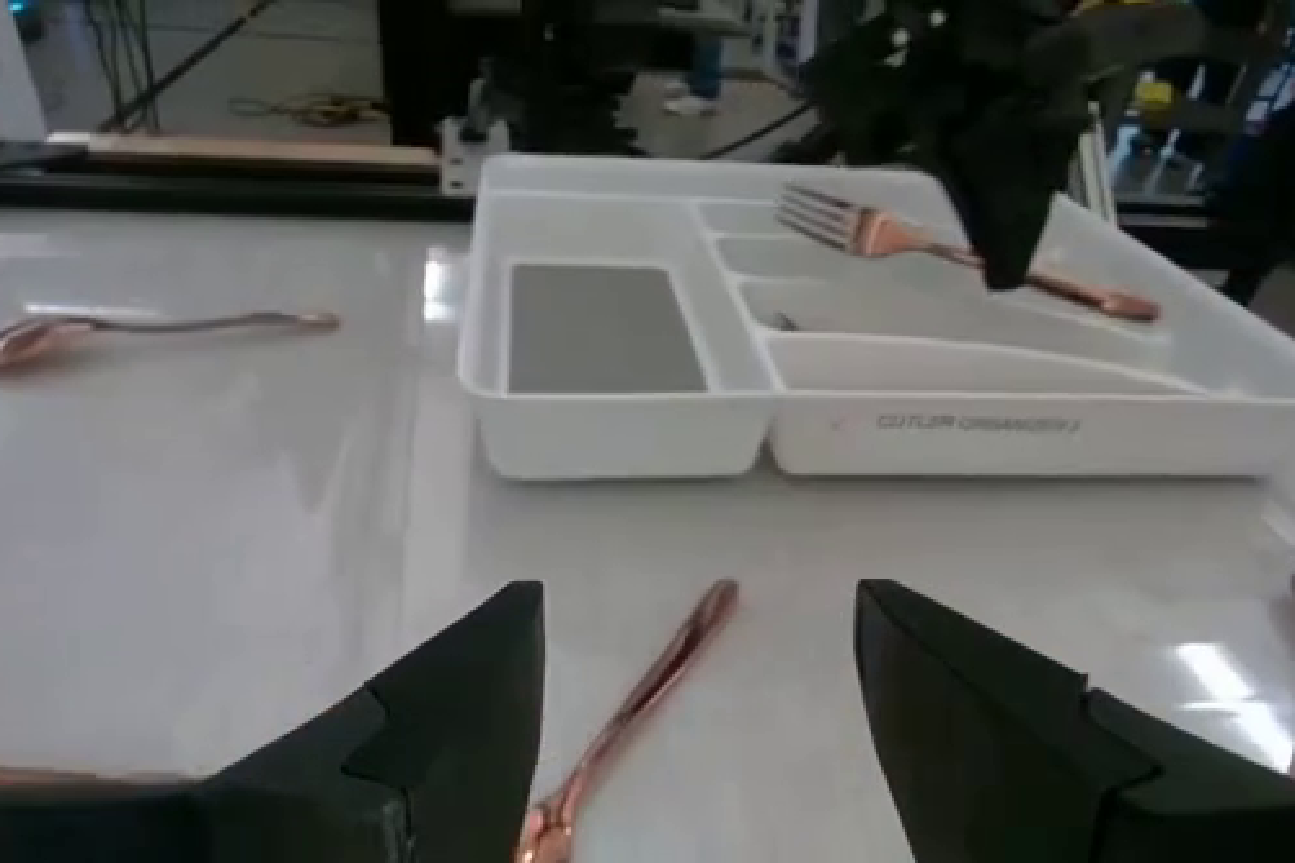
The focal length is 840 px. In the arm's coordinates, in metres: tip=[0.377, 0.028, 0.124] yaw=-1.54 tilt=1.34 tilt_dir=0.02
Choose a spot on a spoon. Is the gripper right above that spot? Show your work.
Spoon: pixel (544, 851)
Going straight down, the gripper lands: below the picture
Gap right in the picture ≈ -0.029 m
Gap up in the picture ≈ 0.045 m
Picture right, in the arm's axes = (cos(yaw), sin(yaw)) = (cos(-1.54), sin(-1.54)) = (0.031, -1.000)
Picture up, in the arm's axes = (-sin(yaw), cos(yaw)) = (1.000, 0.031)
Move = gap right × picture right + gap up × picture up = -0.029 × (0.031, -1.000) + 0.045 × (1.000, 0.031) = (0.044, 0.030) m
Goal = tip + move = (0.377, 0.028) + (0.044, 0.030) = (0.421, 0.058) m
Length of the move = √(0.044² + 0.030²) = 0.053 m
Lined up (within 0.02 m)? 0.053 ≥ 0.02, so no
